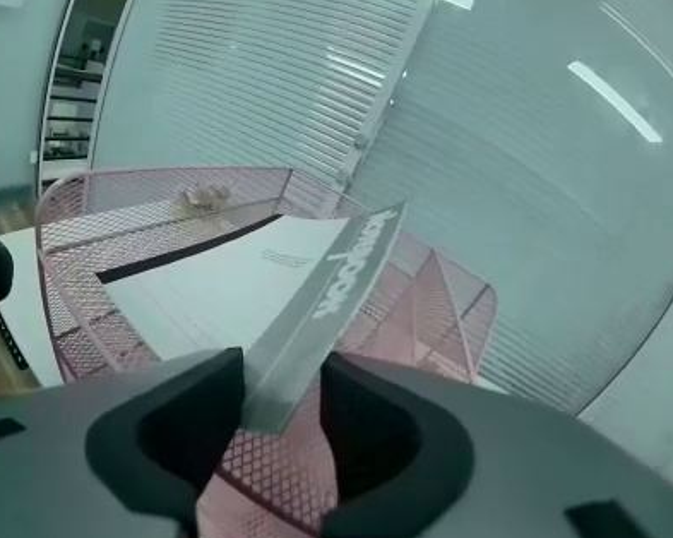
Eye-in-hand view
distance from camera to the spot at (244,410)? Measure in mm. A rough figure will do. Reply in plain English. -> The depth at the spot at (244,410) is 104 mm.
Find the distance between the spot at (261,141) and the camera. Measure in mm. A rough figure will do. Reply in plain English. -> The photo places the spot at (261,141) at a depth of 628 mm.
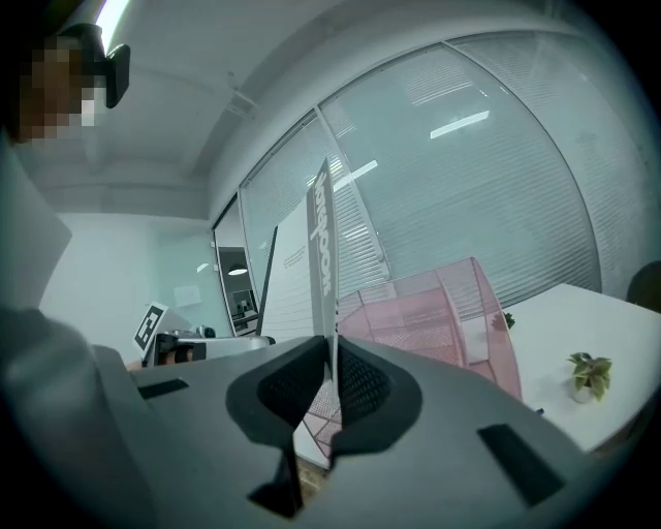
distance from camera to the spot at (202,226)? Measure in mm. A rough figure will do. Reply in plain English. -> The depth at the spot at (202,226) is 1771 mm.
Find the distance between the spot at (223,151) and the camera. Measure in mm. A rough figure will do. Reply in plain English. -> The photo places the spot at (223,151) at a depth of 1692 mm.
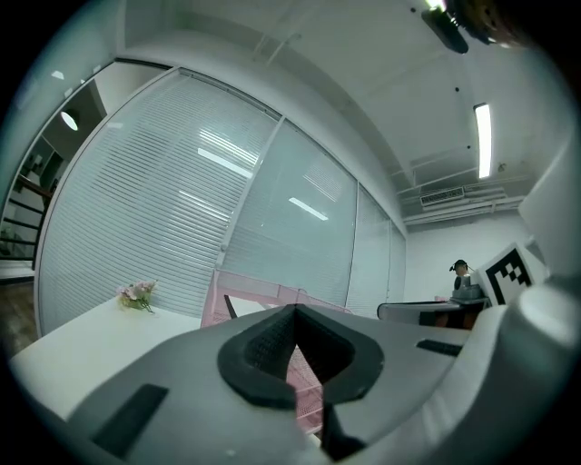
distance from camera to the spot at (383,208)? Measure in mm. A rough figure will do. Reply in plain English. -> The depth at the spot at (383,208) is 1802 mm.
Find the distance between the spot at (363,301) and the camera. Measure in mm. A rough figure will do. Reply in plain English. -> The photo places the spot at (363,301) at a depth of 1279 mm.
